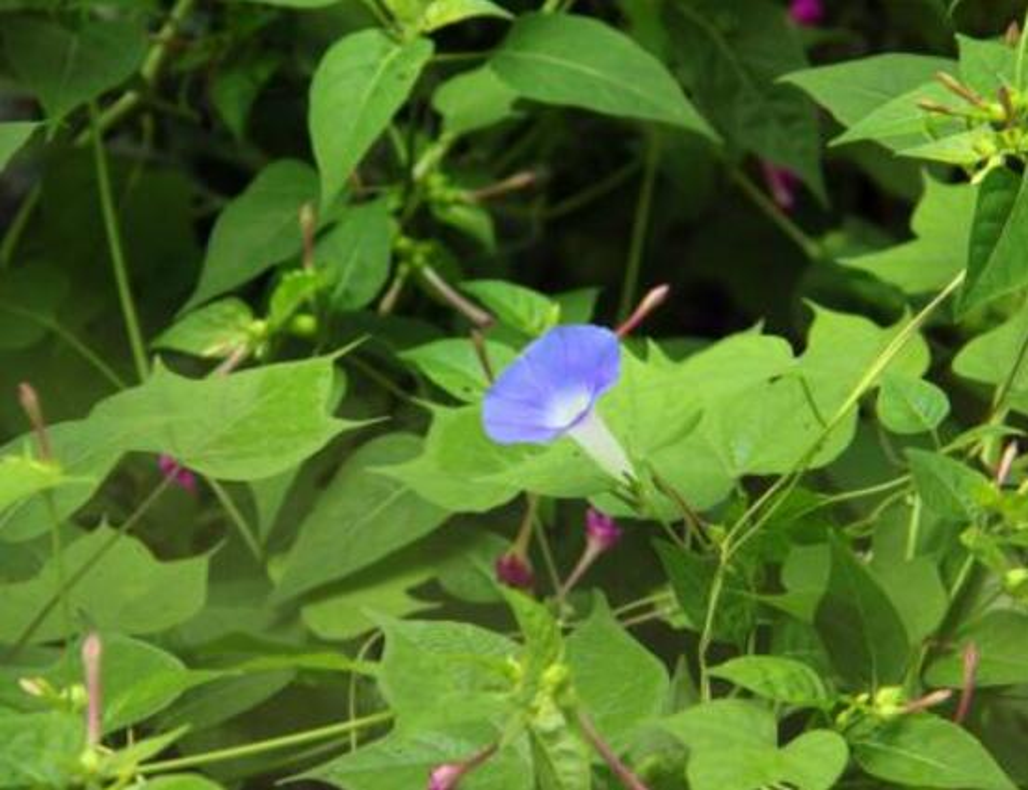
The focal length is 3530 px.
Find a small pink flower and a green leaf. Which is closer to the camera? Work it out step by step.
Small pink flower: at (458, 770), depth ≈ 110.6 cm
Green leaf: at (227, 419), depth ≈ 122.5 cm
Comparison: 110.6 < 122.5
Closer to the camera: small pink flower
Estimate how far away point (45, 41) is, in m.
1.519
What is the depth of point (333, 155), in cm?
133.3
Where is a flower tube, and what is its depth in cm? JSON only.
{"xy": [560, 395], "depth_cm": 116.3}
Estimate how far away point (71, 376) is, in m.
1.600
